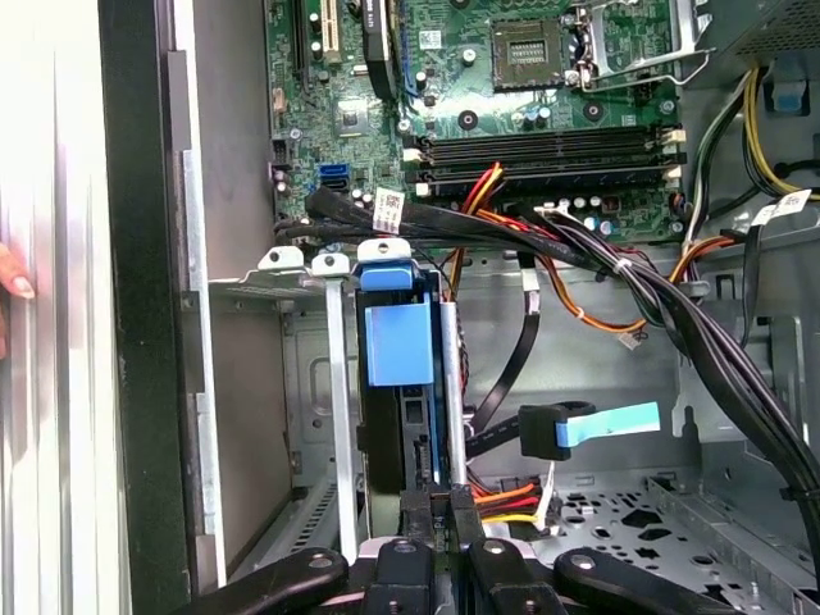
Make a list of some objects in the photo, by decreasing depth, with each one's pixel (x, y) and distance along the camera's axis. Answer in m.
- green motherboard: [477, 81], 0.304 m
- metal CPU socket: [525, 54], 0.302 m
- black memory slot: [534, 141], 0.297 m
- black memory slot: [615, 133], 0.296 m
- black memory slot: [616, 151], 0.294 m
- black memory slot: [445, 183], 0.285 m
- orange wire: [706, 246], 0.272 m
- orange wire: [491, 176], 0.237 m

